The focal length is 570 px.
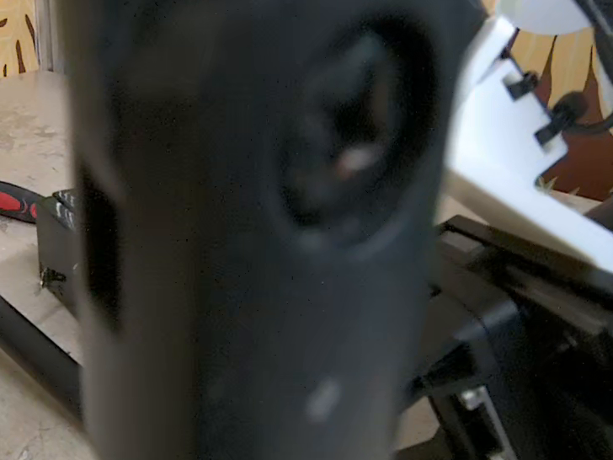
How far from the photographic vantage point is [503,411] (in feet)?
0.465

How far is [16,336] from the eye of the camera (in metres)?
0.215

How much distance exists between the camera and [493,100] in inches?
5.84

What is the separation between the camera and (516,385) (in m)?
0.142

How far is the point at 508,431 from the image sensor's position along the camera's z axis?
143 millimetres

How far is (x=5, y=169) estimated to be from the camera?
1.356 ft

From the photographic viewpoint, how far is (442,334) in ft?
0.479

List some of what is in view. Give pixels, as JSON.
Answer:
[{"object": "pole", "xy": [230, 329]}]

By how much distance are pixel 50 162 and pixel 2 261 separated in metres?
0.158

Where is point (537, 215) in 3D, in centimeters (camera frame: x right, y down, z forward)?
(5.2, -0.2, 14.1)

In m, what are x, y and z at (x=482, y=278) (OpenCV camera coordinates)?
(0.046, 0.013, 0.161)

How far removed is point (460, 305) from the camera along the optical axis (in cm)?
15.0
